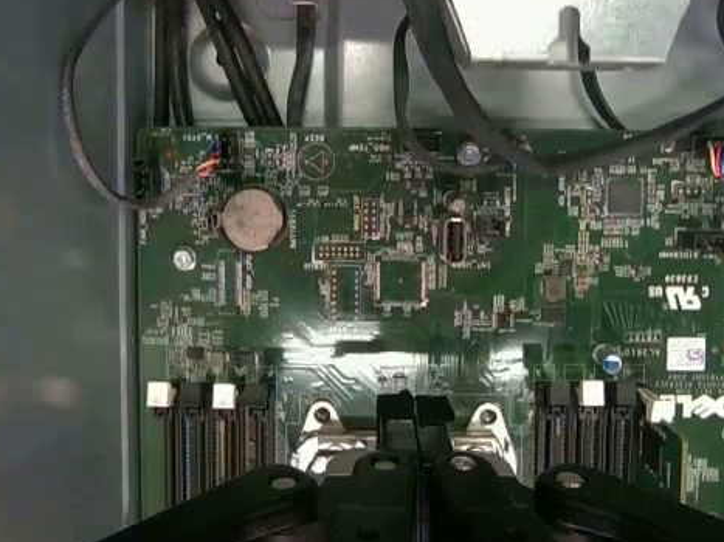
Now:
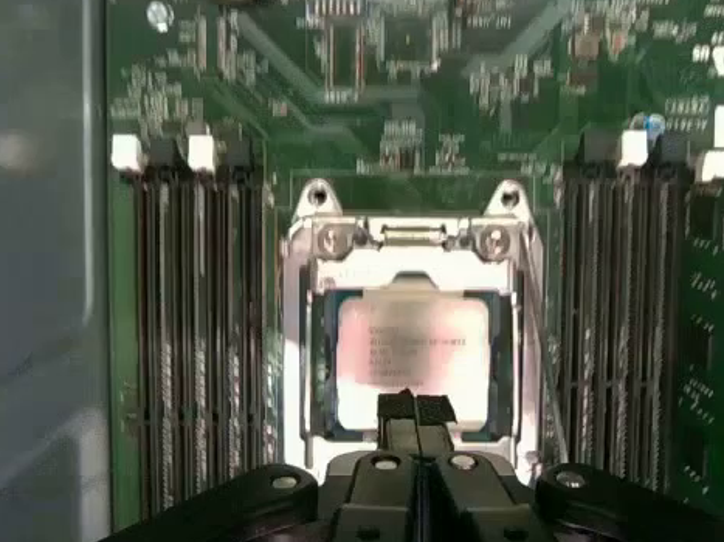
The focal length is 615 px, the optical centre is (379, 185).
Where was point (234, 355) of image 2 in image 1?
hidden
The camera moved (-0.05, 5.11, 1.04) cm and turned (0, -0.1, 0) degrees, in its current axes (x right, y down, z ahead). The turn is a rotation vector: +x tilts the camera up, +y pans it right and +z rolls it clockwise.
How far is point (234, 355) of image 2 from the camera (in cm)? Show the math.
Match in image 1: hidden, so can't triangulate
Depth by eye: about 18.1 cm
